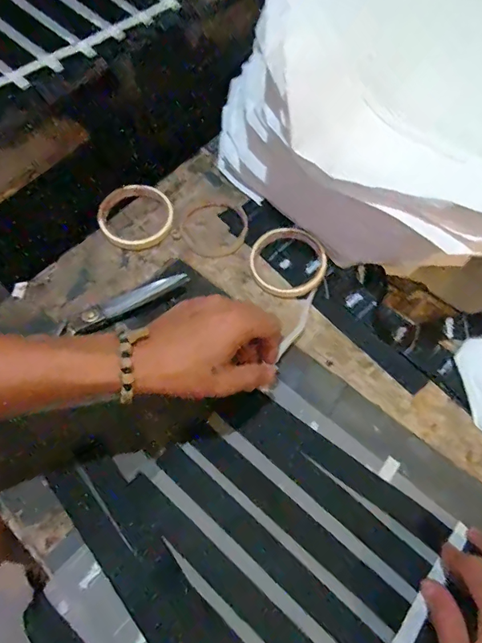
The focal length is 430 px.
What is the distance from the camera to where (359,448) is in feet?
1.35

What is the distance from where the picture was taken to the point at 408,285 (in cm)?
49.7

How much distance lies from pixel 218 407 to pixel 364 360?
0.539 ft

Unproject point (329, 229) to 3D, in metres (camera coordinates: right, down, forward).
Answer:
(0.143, -0.149, 0.700)

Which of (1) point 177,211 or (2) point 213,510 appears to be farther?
(1) point 177,211

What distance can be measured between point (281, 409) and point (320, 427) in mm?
41

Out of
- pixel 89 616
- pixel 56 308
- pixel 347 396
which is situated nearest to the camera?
pixel 89 616

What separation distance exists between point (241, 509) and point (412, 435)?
0.592 ft

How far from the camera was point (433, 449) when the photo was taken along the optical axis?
0.41 m

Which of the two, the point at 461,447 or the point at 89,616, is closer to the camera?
the point at 89,616

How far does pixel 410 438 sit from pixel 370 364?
8.4 cm

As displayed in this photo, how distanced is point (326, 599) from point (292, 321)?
260 millimetres

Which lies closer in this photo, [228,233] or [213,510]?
[213,510]

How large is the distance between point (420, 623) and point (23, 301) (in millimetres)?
485

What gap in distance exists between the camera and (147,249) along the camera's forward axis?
0.52 m

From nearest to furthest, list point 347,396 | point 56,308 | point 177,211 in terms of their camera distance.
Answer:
point 347,396 → point 56,308 → point 177,211

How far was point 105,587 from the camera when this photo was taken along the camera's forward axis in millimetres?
347

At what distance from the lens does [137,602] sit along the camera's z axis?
34.5 centimetres

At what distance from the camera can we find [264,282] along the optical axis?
0.50 m

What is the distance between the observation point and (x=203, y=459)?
403 millimetres

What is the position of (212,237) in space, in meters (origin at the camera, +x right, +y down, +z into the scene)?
(-0.035, -0.104, 0.530)

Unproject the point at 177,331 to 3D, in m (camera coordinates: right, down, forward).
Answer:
(-0.050, 0.007, 0.335)

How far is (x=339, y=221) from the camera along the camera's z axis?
694mm
